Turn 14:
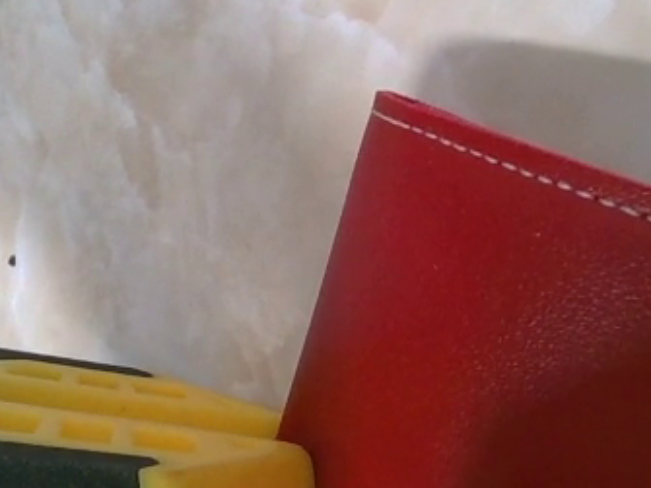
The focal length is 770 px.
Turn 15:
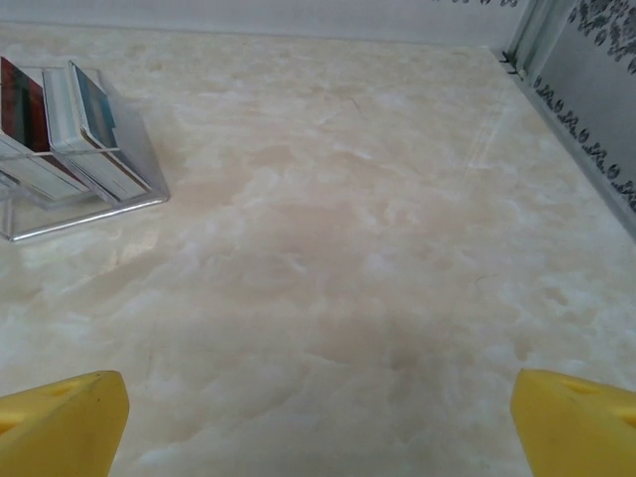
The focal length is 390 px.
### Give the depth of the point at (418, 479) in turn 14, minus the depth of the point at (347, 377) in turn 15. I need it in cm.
-8.7 cm.

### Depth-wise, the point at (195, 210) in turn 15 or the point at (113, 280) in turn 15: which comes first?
The point at (113, 280) in turn 15.

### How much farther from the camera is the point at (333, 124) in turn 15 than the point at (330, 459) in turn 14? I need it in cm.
21.2 cm.

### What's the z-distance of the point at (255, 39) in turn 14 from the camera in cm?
17.0 cm.

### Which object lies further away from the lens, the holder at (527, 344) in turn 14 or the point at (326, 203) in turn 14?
The point at (326, 203) in turn 14.

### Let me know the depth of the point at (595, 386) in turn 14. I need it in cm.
8.5 cm.

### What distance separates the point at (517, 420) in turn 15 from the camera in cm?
9.3 cm.

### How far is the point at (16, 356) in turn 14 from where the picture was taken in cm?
15.4 cm.

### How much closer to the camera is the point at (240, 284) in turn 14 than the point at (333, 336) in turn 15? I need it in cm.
3.7 cm.

